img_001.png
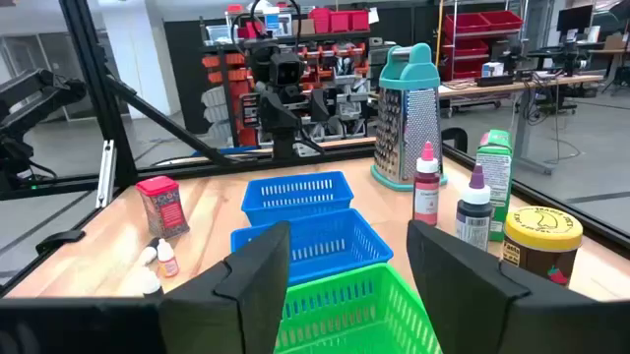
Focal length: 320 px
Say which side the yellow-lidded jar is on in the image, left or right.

right

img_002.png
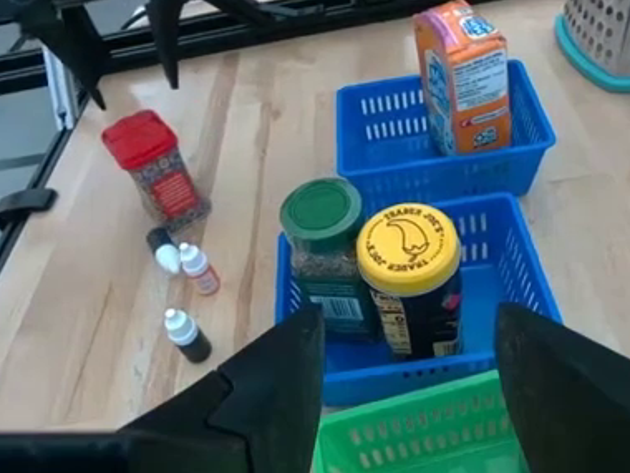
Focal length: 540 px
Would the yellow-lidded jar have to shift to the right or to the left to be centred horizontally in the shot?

left

